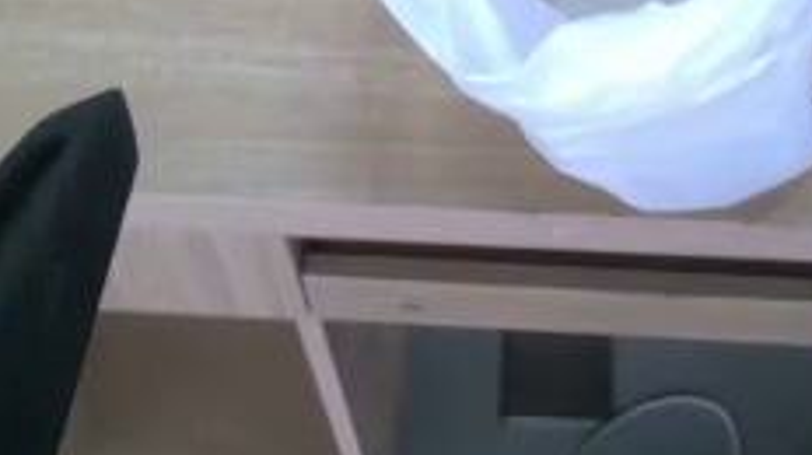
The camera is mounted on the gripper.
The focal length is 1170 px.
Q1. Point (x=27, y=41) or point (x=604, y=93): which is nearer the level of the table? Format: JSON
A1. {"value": "point (x=27, y=41)"}

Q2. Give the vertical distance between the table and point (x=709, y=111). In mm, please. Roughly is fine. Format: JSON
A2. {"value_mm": 69}

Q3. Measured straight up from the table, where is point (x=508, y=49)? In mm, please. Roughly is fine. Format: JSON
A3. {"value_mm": 94}

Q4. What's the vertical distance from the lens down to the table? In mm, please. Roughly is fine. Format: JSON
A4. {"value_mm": 421}

